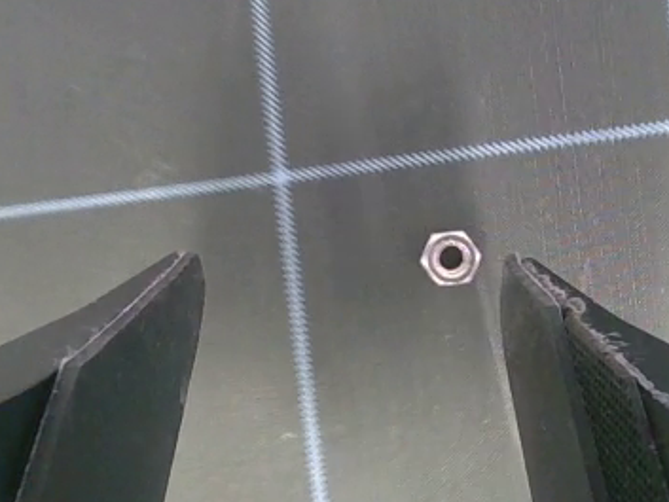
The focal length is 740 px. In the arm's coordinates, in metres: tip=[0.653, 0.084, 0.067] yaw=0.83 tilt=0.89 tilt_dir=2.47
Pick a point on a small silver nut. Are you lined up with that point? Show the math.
Small silver nut: pixel (448, 258)
Going straight down, the gripper lands at: (364, 255)
Gap right in the image ≈ 0.021 m
Gap up in the image ≈ -0.001 m
Image right, in the arm's axes = (cos(yaw), sin(yaw)) = (cos(0.83), sin(0.83)) = (0.675, 0.738)
Image up, in the arm's axes = (-sin(yaw), cos(yaw)) = (-0.738, 0.675)
Move = gap right · image right + gap up · image up = 0.021 · (0.675, 0.738) + (-0.001) · (-0.738, 0.675) = (0.015, 0.015) m
New position = tip + move = (0.653, 0.084) + (0.015, 0.015) = (0.668, 0.099) m
Distance to move = √(0.015² + 0.015²) = 0.021 m
Lined up (within 0.02 m)? 0.021 ≥ 0.02, so no
